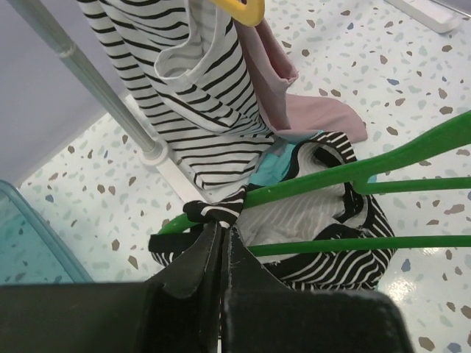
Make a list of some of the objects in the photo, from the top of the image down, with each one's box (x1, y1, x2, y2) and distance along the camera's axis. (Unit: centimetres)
1. pink cloth: [235, 20, 367, 143], 48.7 cm
2. clear blue plastic bin: [0, 180, 93, 285], 49.7 cm

